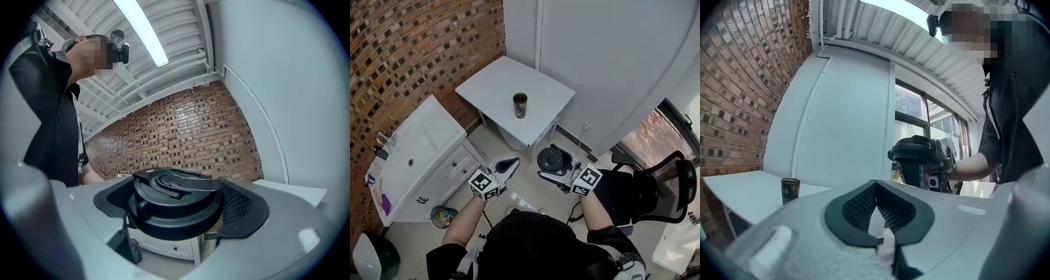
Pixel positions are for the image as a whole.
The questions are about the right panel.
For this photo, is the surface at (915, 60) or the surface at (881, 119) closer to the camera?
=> The surface at (881, 119)
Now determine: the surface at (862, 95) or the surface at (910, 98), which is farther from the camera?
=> The surface at (910, 98)
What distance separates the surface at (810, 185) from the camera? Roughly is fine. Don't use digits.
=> Twenty-five inches
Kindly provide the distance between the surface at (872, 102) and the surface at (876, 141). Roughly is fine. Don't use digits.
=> Nineteen inches
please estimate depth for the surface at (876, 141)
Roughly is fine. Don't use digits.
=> Thirty-eight inches
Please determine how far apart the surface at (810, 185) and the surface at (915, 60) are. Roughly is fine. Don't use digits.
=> Ninety-eight inches
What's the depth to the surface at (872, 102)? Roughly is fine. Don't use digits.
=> Forty inches
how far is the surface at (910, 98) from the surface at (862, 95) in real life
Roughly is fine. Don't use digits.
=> Forty-six inches
